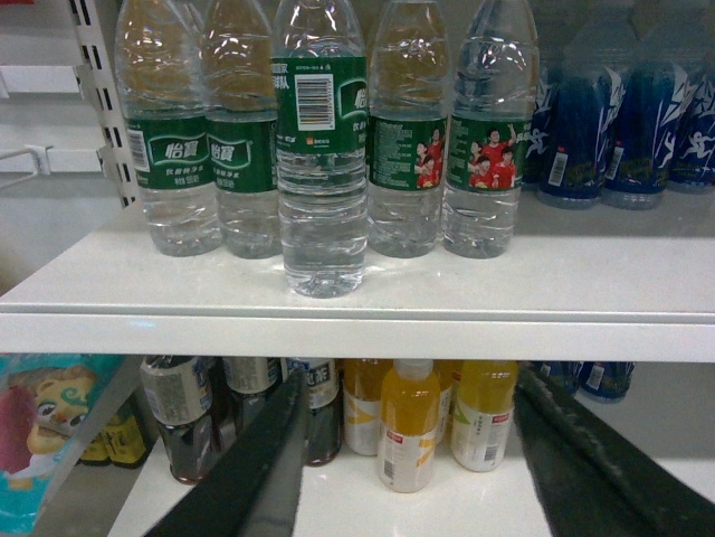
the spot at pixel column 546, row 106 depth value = 20in
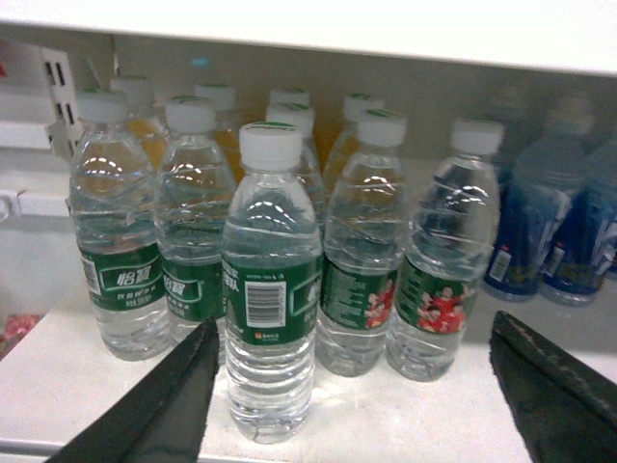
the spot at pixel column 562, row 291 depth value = 18in
